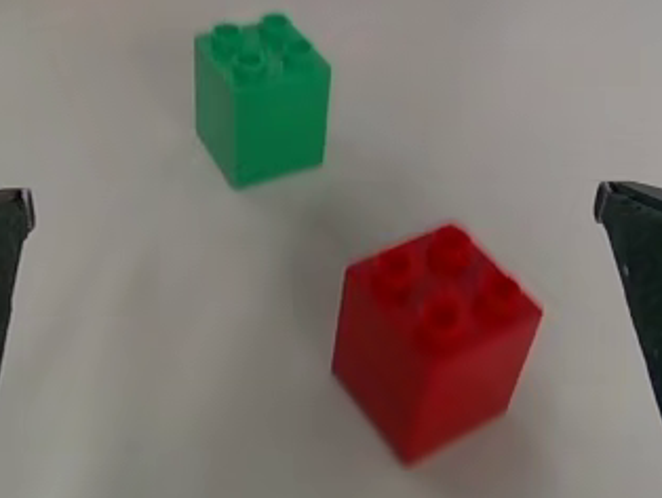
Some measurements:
What is the direct line distance between the surface at (507, 482) and the surface at (437, 171)? A rough figure will do. roughly 10 cm
is the surface at (437, 171) nearer to camera compared to the surface at (614, 205)
Return a boolean. False
Please tell me the depth of the surface at (323, 414) as seen from the camera. A rough figure will do. It's roughly 20 cm from the lens.
Under 50 cm from the camera, the surface at (262, 167)? Return a boolean. True
